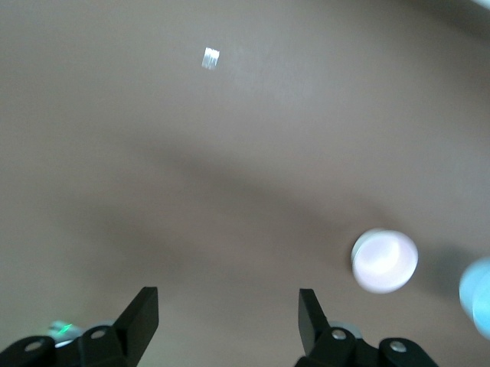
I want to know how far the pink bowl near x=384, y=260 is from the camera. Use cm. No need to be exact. Depth: 60 centimetres.
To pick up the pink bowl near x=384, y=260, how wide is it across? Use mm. Around 134 millimetres across.
